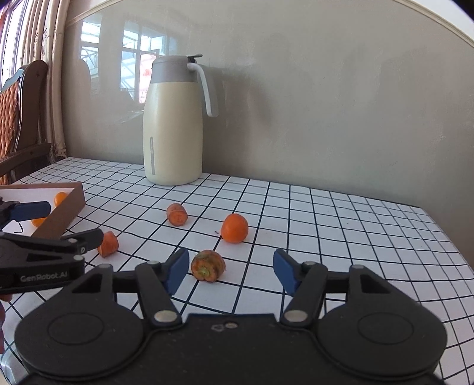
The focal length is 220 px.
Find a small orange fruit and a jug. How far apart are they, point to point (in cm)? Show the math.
Small orange fruit: at (234, 230), depth ≈ 28.7 cm
Jug: at (173, 108), depth ≈ 39.5 cm
Offset in the image plane ≈ 24.9 cm
Depth offset = 39.5 - 28.7 = 10.8 cm
Total distance = sqrt(offset in the image plane^2 + depth offset^2) = sqrt(24.9^2 + 10.8^2) = 27.1 cm
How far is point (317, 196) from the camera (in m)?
0.457
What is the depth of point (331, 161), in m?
0.490
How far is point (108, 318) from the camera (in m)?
0.050
